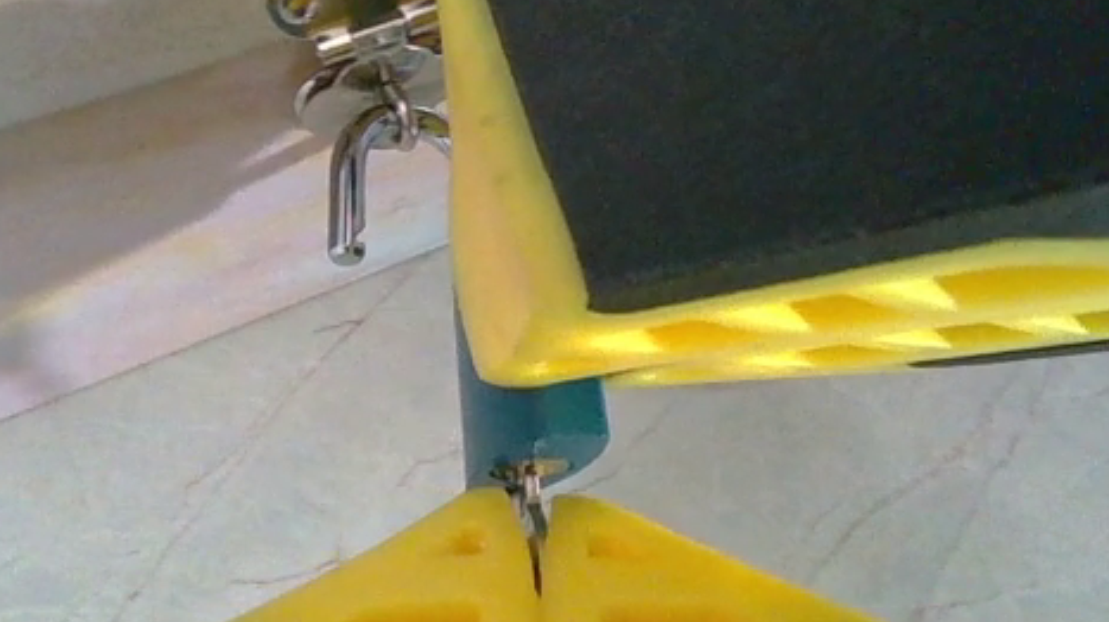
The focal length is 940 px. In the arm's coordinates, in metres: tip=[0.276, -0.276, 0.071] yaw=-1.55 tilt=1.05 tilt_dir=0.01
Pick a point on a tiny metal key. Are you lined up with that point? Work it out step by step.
Tiny metal key: at (533, 494)
Where the gripper would land if lowered vertically: (542, 545)
Error right in the image: about -0.001 m
Error up in the image: about 0.003 m
Image right, in the arm's axes = (cos(yaw), sin(yaw)) = (cos(-1.55), sin(-1.55)) = (0.021, -1.000)
Image up, in the arm's axes = (-sin(yaw), cos(yaw)) = (1.000, 0.021)
Move = error right * image right + error up * image up = -0.001 * (0.021, -1.000) + 0.003 * (1.000, 0.021) = (0.003, 0.001) m
New position = tip + move = (0.276, -0.276) + (0.003, 0.001) = (0.279, -0.275) m
Distance to move = sqrt(0.003^2 + 0.001^2) = 0.003 m
Lined up (within 0.02 m)? 0.003 < 0.02, so yes
